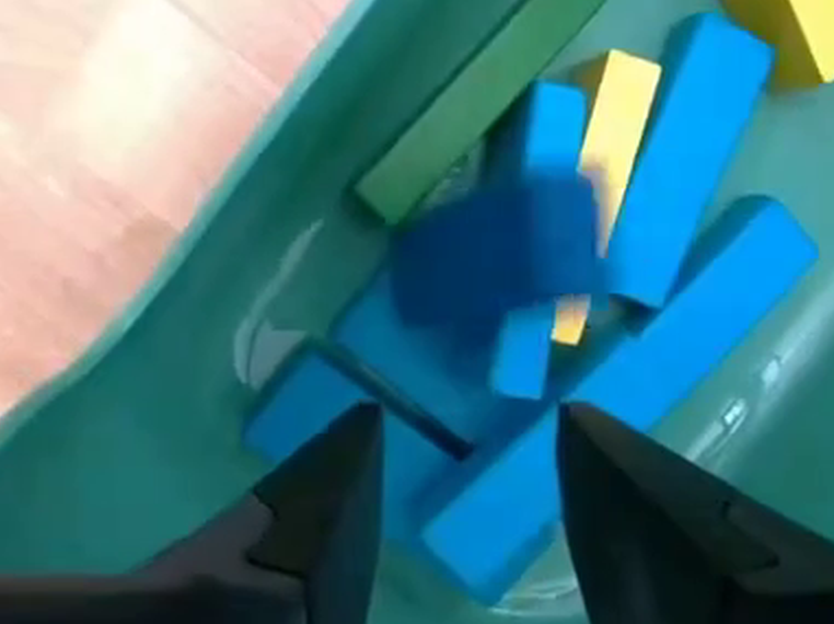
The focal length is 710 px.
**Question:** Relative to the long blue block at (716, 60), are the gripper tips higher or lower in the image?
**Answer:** Lower.

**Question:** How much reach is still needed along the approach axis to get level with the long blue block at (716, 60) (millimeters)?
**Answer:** 98 millimeters.

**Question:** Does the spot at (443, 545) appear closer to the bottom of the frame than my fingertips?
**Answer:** Yes.

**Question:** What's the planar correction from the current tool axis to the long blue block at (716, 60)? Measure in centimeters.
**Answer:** Right by 7.0 centimeters, up by 5.1 centimeters.

